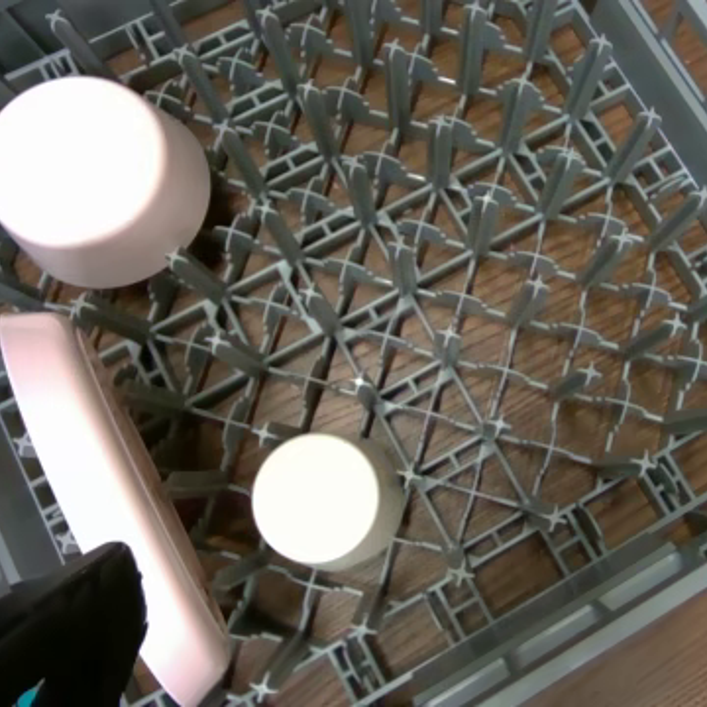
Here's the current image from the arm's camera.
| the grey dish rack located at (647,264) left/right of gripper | right |
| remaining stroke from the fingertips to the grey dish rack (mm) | 332 |
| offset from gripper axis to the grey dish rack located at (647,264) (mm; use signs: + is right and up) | 131, -50 |
